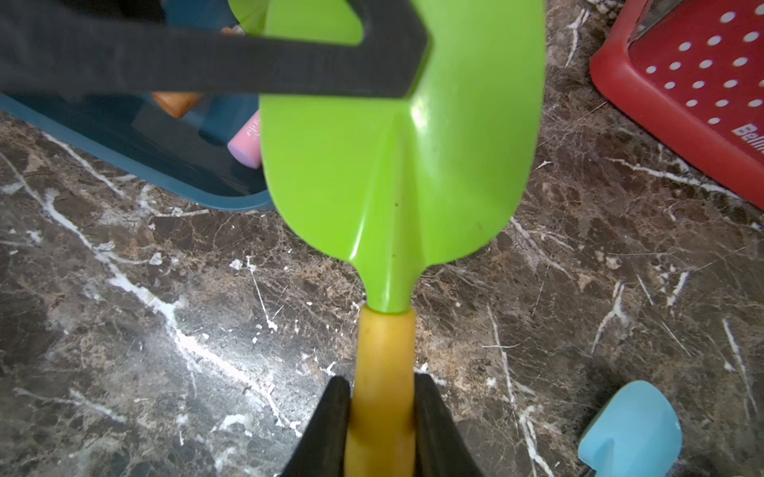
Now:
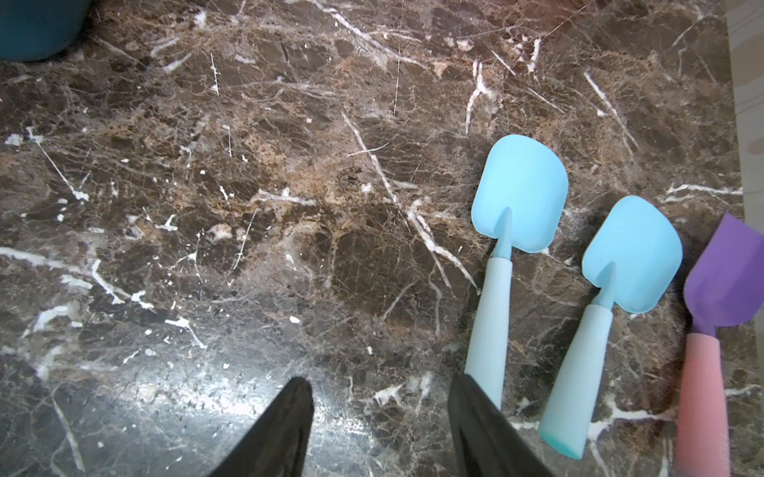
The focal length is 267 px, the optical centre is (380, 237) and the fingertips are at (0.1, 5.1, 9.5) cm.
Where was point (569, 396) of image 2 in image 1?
out of view
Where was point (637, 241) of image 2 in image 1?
out of view
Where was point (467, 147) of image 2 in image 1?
[589, 366]
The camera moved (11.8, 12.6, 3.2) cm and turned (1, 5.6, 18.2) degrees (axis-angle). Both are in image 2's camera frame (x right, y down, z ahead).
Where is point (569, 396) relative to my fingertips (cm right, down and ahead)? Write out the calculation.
In image 1: out of view, so can't triangulate
Depth ≈ 18.1 cm
Right of the camera ≈ 12.8 cm
Down from the camera ≈ 10.1 cm
From the fingertips = (right, down, depth) - fingertips = (12.8, 10.1, 18.1) - (0.1, 5.1, 9.5) = (12.7, 5.0, 8.6) cm
Would the fingertips close on that exact spot? no
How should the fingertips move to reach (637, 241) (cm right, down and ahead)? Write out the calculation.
In image 1: out of view, so can't triangulate
Depth ≈ 21.7 cm
Right of the camera = (x - centre x) · depth / focal length = (637 - 380) · 21.7 / 267 = 20.9 cm
Down from the camera = (y - centre y) · depth / focal length = (241 - 237) · 21.7 / 267 = 0.3 cm
From the fingertips = (right, down, depth) - fingertips = (20.9, 0.3, 21.7) - (0.1, 5.1, 9.5) = (20.8, -4.8, 12.2) cm
Would the fingertips close on that exact spot? no
